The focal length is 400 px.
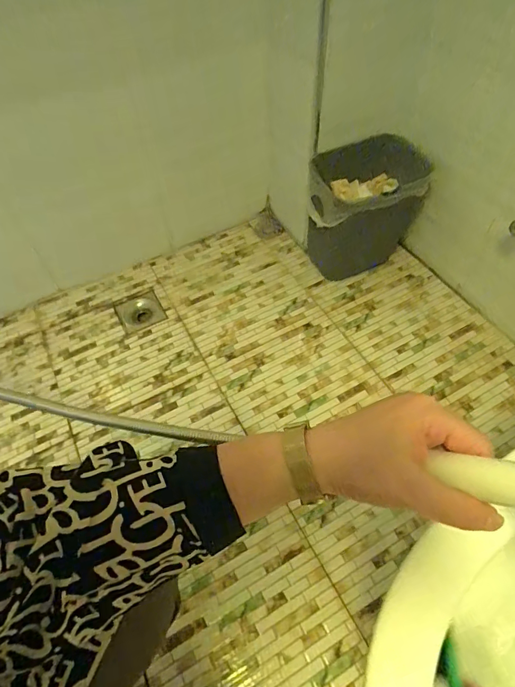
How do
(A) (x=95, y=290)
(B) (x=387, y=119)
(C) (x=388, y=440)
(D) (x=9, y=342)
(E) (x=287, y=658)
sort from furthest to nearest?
(A) (x=95, y=290), (D) (x=9, y=342), (B) (x=387, y=119), (E) (x=287, y=658), (C) (x=388, y=440)

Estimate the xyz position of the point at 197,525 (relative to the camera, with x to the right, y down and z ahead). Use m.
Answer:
(-0.040, 0.123, 0.273)

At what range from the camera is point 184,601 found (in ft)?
2.099

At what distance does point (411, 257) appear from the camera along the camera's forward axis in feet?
3.371

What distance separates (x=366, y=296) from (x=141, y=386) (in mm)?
556

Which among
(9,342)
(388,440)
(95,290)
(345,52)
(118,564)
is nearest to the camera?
(388,440)

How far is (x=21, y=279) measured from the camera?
1.185 m

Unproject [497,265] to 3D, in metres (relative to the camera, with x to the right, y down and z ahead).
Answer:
(0.537, -0.174, 0.905)

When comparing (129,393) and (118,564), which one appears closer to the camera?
(118,564)

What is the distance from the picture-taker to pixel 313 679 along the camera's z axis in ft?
1.892

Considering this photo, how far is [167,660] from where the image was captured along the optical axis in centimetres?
59.7

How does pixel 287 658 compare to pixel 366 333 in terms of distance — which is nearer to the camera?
pixel 287 658

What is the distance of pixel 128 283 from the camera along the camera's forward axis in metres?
1.051

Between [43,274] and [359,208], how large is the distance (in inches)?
36.28

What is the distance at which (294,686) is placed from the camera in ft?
1.880

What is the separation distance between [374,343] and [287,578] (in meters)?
0.497

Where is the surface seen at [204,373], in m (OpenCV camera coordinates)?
(-0.115, 0.066, 0.870)

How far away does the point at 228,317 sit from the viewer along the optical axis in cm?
95.4

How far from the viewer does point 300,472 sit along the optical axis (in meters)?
0.262

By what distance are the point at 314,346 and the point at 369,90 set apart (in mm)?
520

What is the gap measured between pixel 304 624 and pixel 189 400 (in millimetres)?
438

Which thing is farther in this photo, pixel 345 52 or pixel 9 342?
pixel 9 342

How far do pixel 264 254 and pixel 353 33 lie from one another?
1.652ft
